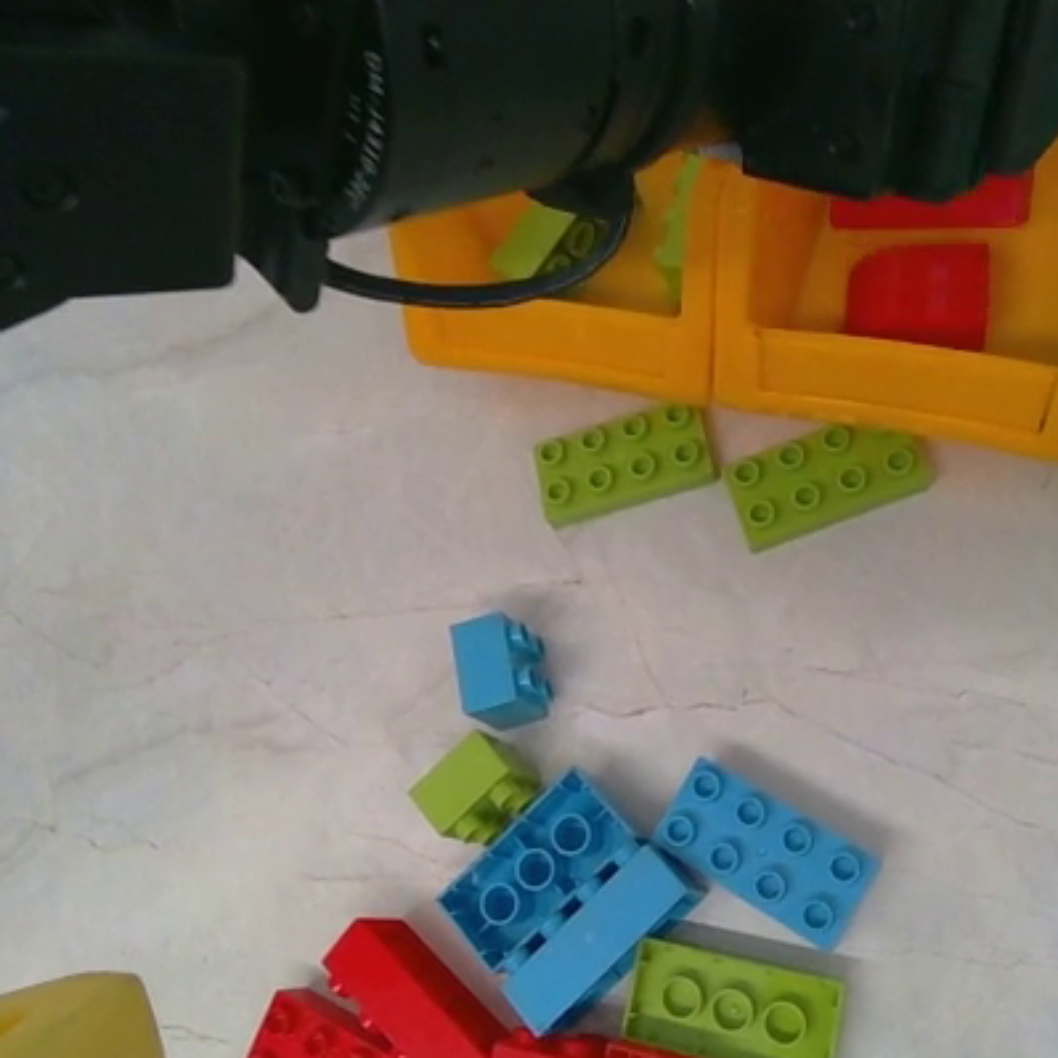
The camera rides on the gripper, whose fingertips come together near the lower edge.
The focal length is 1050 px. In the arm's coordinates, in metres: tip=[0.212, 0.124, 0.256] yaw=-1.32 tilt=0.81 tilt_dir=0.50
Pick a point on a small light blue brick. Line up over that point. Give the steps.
Small light blue brick: pixel (505, 693)
Spot straight below the gripper: (819, 988)
Offset right in the picture ≈ -0.093 m
Offset up in the picture ≈ 0.093 m
Picture right, in the arm's axes = (cos(yaw), sin(yaw)) = (cos(-1.32), sin(-1.32)) = (0.248, -0.969)
Picture up, in the arm's axes = (-sin(yaw), cos(yaw)) = (0.969, 0.248)
Move = offset right × picture right + offset up × picture up = -0.093 × (0.248, -0.969) + 0.093 × (0.969, 0.248) = (0.067, 0.113) m
Target = tip + move = (0.212, 0.124) + (0.067, 0.113) = (0.279, 0.237) m
Distance to move = √(0.067² + 0.113²) = 0.131 m
Already lined up (within 0.02 m)? 0.131 ≥ 0.02, so no
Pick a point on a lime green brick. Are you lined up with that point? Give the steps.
Lime green brick: pixel (701, 1003)
Spot straight below the gripper: (819, 988)
Offset right in the picture ≈ -0.035 m
Offset up in the picture ≈ -0.004 m
Picture right, in the arm's axes = (cos(yaw), sin(yaw)) = (cos(-1.32), sin(-1.32)) = (0.248, -0.969)
Picture up, in the arm's axes = (-sin(yaw), cos(yaw)) = (0.969, 0.248)
Move = offset right × picture right + offset up × picture up = -0.035 × (0.248, -0.969) + (-0.004) × (0.969, 0.248) = (-0.013, 0.033) m
Target = tip + move = (0.212, 0.124) + (-0.013, 0.033) = (0.199, 0.157) m
Distance to move = √((-0.013)² + 0.033²) = 0.035 m
Lined up (within 0.02 m)? 0.035 ≥ 0.02, so no
